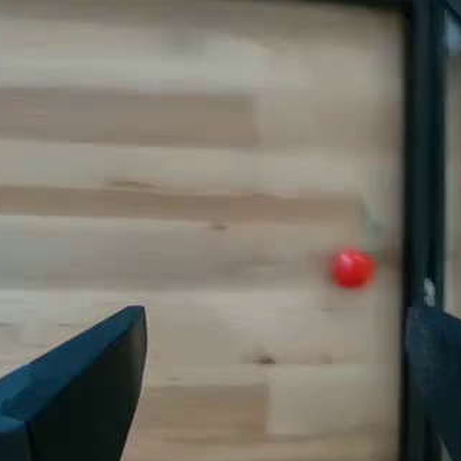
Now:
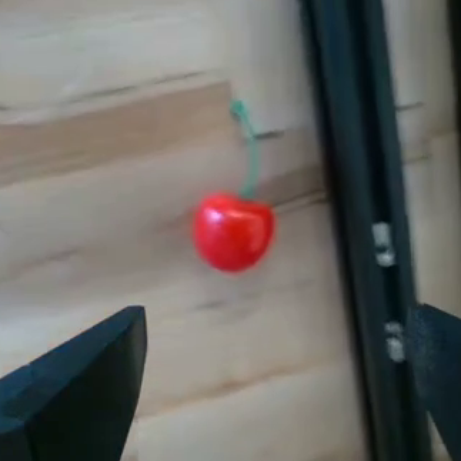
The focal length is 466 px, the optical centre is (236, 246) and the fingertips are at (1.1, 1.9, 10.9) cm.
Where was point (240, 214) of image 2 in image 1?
[358, 257]
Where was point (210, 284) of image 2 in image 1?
[330, 296]
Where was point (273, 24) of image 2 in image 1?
[390, 175]
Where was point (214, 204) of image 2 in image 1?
[346, 251]
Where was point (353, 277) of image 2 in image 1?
[407, 310]
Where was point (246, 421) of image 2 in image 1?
[330, 385]
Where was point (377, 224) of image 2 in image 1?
[426, 279]
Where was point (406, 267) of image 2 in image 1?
[439, 308]
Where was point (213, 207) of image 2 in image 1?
[346, 252]
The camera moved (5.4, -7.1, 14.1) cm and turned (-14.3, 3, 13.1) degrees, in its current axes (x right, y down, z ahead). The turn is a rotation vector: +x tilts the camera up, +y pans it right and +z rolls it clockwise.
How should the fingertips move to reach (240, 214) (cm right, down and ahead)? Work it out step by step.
Match in image 1: (358, 257)
Lens distortion: small
Corrected for the turn = (358, 257) rotated by (14.3, -3, -13.1) degrees = (322, 114)
Disparity in y = 114 - 214 = -100 px
Pixels from centre = 114 - 246 = -132 px
Depth = (focal length * move down - pixels from centre * move ahead) / disparity = (466 * (-7.1) - (-132) * 14.1) / (-100) = (-3308.6 - (-1861.2)) / (-100) = -1447.4 / (-100) = 14.5 cm
Right of the camera = (x - centre x) * depth / focal length = (240 - 236) * 14.5 / 466 = 0.1 cm
Down from the camera = (y - centre y) * depth / focal length = (214 - 246) * 14.5 / 466 = -1.0 cm
From the fingertips = (right, down, depth) - fingertips = (0.1, -1.0, 14.5) - (1.1, 1.9, 10.9) = (-1.0, -2.9, 3.6) cm
If I closed now, would that point be between the fingertips? no
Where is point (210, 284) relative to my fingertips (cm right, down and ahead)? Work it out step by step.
Match in image 1: (330, 296)
Lens distortion: small
Corrected for the turn = (330, 296) rotated by (14.3, -3, -13.1) degrees = (301, 160)
Disparity in y = 160 - 284 = -124 px
Pixels from centre = 160 - 246 = -86 px
Depth = (focal length * move down - pixels from centre * move ahead) / disparity = (466 * (-7.1) - (-86) * 14.1) / (-124) = (-3308.6 - (-1212.6)) / (-124) = -2096 / (-124) = 16.9 cm
Right of the camera = (x - centre x) * depth / focal length = (210 - 236) * 16.9 / 466 = -0.9 cm
Down from the camera = (y - centre y) * depth / focal length = (284 - 246) * 16.9 / 466 = 1.4 cm
From the fingertips = (right, down, depth) - fingertips = (-0.9, 1.4, 16.9) - (1.1, 1.9, 10.9) = (-2.0, -0.5, 6.0) cm
If I closed now, would that point be between the fingertips? no
